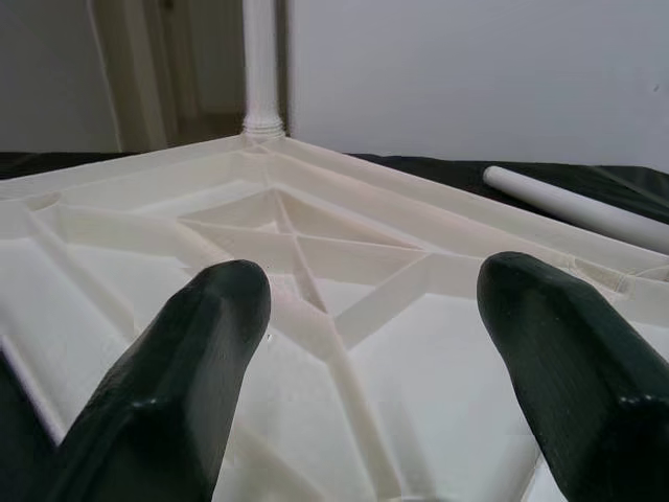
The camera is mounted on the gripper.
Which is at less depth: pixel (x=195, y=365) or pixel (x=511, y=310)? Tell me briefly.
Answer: Pixel (x=195, y=365) is the nearer one.
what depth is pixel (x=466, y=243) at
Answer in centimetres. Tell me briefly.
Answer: 32.0 cm.
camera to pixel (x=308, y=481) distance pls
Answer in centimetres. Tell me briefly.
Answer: Close to 15.0 cm.
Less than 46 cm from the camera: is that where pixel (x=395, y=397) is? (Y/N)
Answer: Y.
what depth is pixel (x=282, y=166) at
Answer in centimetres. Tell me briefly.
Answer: Looks like 45.7 cm.
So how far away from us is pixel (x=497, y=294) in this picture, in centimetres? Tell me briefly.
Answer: 9.4 cm.
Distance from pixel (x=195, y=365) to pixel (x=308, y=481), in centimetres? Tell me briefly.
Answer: Roughly 11.0 cm in a straight line.
